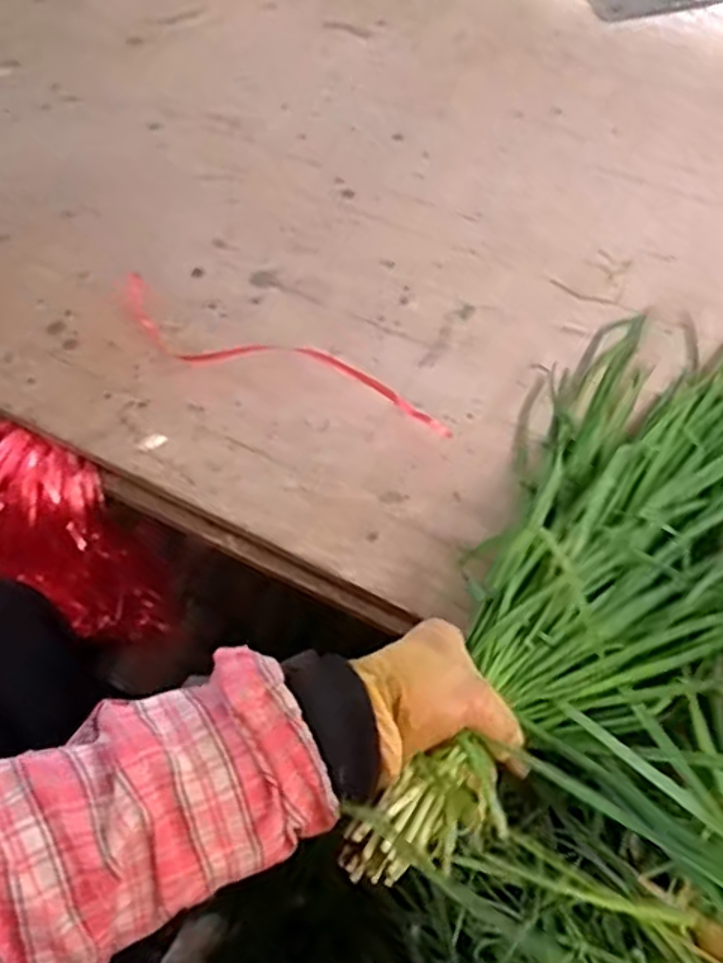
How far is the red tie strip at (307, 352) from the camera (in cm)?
62.4
